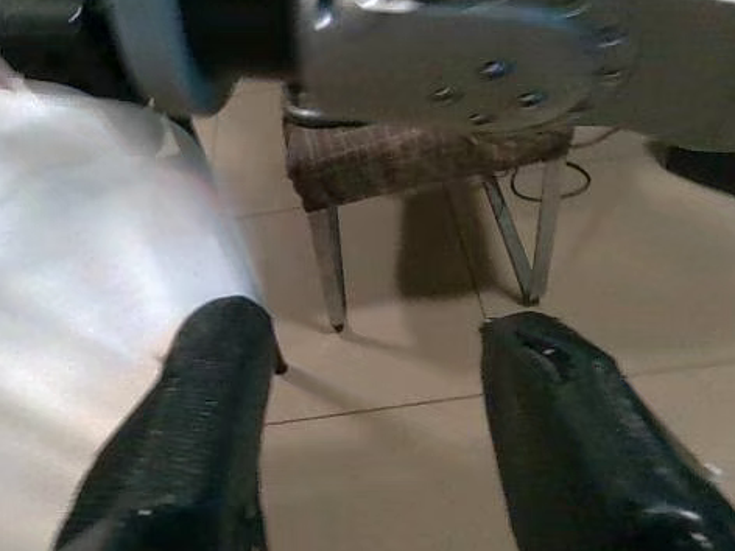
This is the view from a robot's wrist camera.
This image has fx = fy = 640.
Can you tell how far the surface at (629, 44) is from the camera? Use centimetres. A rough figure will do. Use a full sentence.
Judging by eye, the surface at (629, 44) is 13cm from the camera.
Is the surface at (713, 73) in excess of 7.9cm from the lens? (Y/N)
Y.
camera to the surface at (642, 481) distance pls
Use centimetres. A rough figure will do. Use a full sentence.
The estimated depth of the surface at (642, 481) from the camera is 6cm.
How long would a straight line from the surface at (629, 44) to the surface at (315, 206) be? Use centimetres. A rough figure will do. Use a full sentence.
The distance from the surface at (629, 44) to the surface at (315, 206) is 76cm.
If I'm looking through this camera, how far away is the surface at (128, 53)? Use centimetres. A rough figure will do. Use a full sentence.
The distance between the lens and the surface at (128, 53) is 13cm.
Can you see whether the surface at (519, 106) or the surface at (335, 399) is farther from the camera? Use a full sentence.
Seen from the camera, of the surface at (519, 106) and the surface at (335, 399) the further one is the surface at (335, 399).
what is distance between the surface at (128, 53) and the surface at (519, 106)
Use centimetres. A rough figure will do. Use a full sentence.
The actual distance between the surface at (128, 53) and the surface at (519, 106) is close to 9cm.
